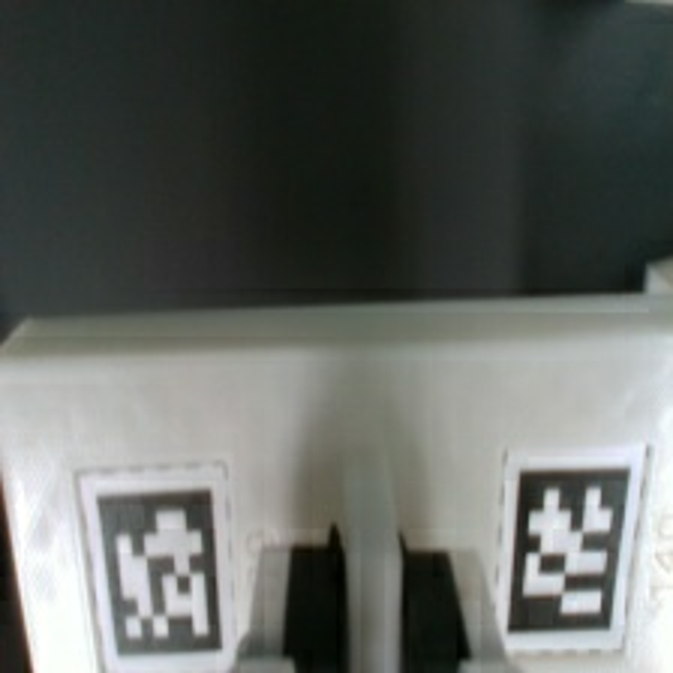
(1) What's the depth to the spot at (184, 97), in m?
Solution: 0.134 m
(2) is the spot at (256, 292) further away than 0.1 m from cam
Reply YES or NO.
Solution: YES
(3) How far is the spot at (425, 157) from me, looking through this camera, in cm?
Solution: 14.1 cm
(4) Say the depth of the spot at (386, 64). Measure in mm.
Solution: 135 mm
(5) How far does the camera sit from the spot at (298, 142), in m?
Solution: 0.138 m
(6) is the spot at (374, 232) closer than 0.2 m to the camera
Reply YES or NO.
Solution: YES
